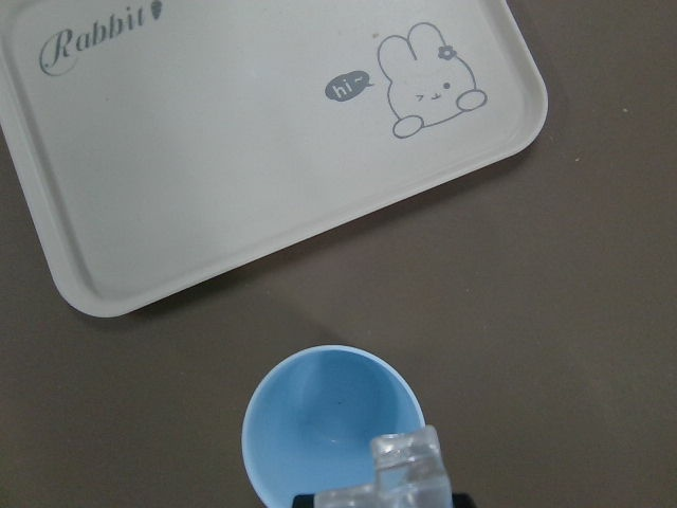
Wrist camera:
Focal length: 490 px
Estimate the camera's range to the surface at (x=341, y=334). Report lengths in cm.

28.9 cm

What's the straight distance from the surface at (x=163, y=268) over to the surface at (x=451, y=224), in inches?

6.9 in

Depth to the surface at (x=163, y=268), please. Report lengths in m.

0.296 m

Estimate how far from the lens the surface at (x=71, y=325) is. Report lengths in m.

0.297 m

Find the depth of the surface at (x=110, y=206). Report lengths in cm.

30.1 cm

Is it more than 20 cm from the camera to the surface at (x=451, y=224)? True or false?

true

